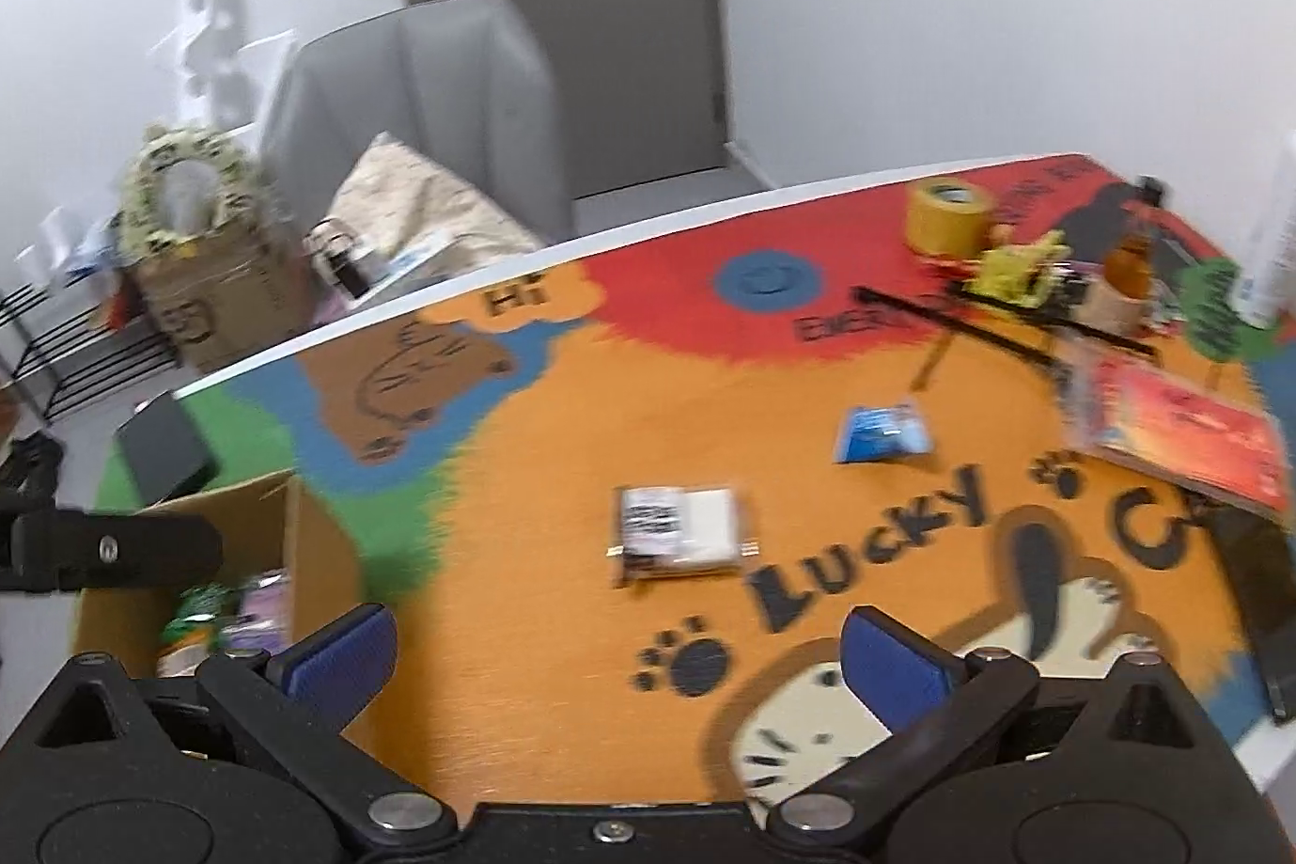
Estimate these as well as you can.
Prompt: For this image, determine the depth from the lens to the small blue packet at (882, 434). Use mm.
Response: 423 millimeters

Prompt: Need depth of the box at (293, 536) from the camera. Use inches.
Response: 13.4 inches

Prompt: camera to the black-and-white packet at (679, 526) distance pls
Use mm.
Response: 401 millimeters

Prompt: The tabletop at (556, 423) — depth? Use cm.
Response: 50.6 centimeters

